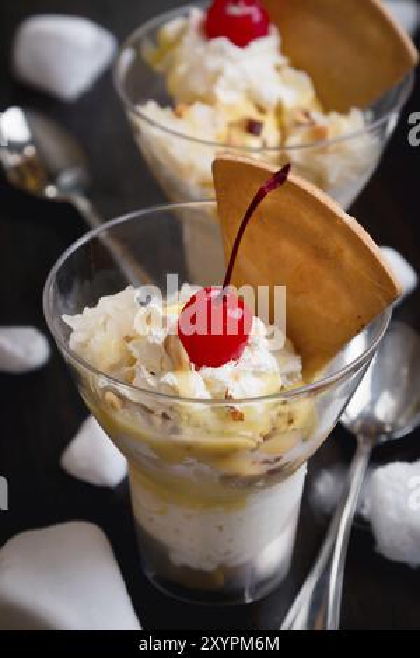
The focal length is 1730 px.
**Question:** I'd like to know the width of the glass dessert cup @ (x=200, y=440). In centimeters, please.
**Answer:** 7.6

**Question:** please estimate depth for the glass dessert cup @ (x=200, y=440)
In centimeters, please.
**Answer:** 42.1

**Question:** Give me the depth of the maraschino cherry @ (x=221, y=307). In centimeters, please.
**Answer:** 42.6

